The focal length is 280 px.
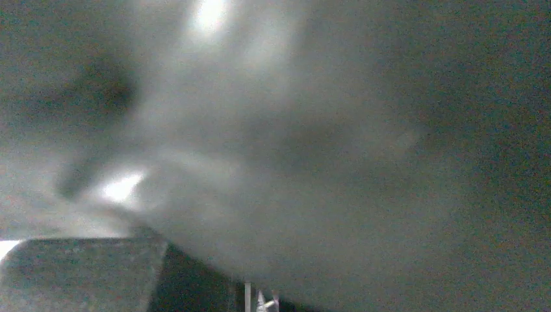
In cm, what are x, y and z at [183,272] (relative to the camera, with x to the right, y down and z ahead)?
(-1.2, 1.4, 3.5)

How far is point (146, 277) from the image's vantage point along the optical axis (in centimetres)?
3.1

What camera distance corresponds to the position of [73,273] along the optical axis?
32 mm

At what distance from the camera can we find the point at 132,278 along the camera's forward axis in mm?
31

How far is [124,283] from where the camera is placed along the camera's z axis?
0.102 feet

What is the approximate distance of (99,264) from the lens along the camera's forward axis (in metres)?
0.03

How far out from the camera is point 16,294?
0.101 ft

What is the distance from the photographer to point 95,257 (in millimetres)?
33

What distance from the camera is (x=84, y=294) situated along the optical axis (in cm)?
3.1

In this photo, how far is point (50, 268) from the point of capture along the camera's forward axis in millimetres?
32
